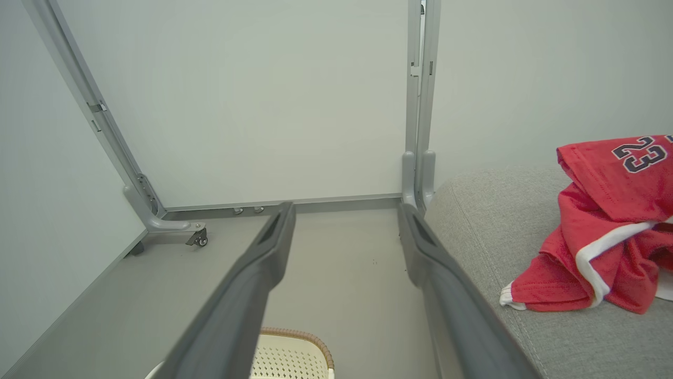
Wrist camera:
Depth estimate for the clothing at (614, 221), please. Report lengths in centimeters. 22.9
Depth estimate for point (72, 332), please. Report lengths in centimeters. 68.2
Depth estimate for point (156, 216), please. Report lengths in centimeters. 90.5
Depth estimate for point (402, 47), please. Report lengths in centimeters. 68.4
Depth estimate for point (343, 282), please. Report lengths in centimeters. 72.2
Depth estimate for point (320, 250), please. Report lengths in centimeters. 83.7
